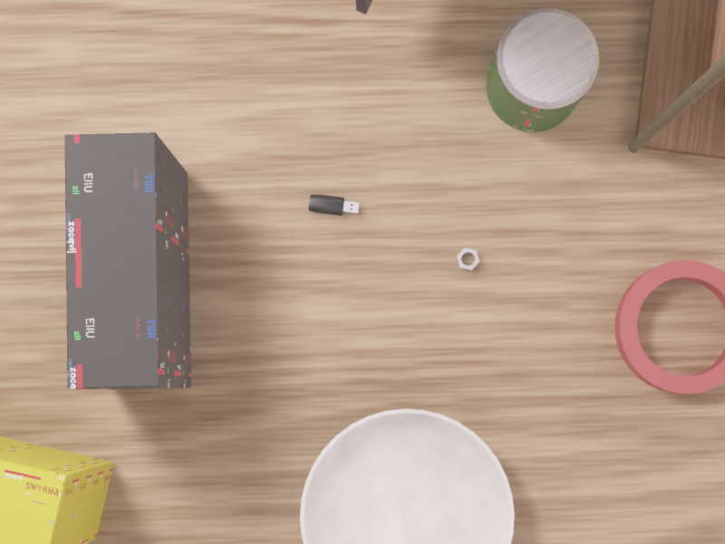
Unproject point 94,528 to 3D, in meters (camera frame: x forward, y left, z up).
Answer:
(1.193, 0.204, -0.195)

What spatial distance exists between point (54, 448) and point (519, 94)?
17.69 inches

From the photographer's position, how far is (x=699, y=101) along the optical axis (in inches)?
48.35

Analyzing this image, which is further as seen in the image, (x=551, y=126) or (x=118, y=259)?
(x=551, y=126)

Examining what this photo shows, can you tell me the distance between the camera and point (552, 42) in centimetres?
113.1

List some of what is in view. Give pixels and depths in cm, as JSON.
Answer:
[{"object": "can", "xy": [541, 69], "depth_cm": 113.0}]

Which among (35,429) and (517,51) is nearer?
(517,51)

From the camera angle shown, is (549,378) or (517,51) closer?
(517,51)

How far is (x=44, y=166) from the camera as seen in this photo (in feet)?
4.052

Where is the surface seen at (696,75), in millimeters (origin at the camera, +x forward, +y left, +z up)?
(1230, -262, 154)

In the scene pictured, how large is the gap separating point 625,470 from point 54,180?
19.69 inches

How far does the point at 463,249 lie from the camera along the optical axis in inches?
48.09

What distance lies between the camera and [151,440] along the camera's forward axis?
1.219 m

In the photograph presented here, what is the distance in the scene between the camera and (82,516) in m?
1.125

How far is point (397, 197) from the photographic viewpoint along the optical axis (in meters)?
1.233

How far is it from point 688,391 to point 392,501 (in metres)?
0.242

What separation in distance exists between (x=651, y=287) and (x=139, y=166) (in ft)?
1.354

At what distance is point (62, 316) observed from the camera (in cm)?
122.6
